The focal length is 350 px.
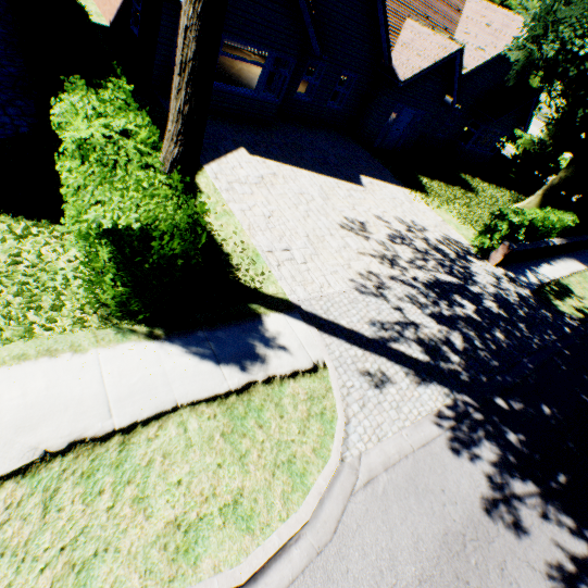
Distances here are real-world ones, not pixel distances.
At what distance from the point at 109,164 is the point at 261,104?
10.3 metres

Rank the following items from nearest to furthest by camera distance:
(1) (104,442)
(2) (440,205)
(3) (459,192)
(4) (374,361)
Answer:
1. (1) (104,442)
2. (4) (374,361)
3. (2) (440,205)
4. (3) (459,192)

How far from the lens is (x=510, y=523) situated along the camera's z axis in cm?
607

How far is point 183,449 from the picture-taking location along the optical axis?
453 cm

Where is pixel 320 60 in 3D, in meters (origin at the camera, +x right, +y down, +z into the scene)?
(1.07, -9.90, 14.34)

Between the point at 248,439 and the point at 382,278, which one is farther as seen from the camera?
the point at 382,278

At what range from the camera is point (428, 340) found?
847 cm

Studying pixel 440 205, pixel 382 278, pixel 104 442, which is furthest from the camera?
pixel 440 205

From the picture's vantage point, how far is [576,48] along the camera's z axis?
537 inches

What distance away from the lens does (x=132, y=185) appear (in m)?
4.58

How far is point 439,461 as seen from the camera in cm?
630

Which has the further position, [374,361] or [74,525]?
[374,361]

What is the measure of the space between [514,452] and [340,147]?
13501 millimetres

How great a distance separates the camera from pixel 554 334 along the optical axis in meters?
11.7

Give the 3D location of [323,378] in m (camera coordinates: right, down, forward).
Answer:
(0.50, 1.49, 6.30)

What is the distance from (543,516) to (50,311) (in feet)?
29.2

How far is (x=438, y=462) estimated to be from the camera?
6273 mm

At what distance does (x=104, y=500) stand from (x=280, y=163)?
35.6 feet

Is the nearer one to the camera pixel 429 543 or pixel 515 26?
pixel 429 543

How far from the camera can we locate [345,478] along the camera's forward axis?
17.5 feet

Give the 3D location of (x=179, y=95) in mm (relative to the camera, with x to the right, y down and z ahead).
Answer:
(-1539, -2676, 4481)

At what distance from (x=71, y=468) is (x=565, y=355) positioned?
12.8 meters

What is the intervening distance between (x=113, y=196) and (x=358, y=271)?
21.7 ft
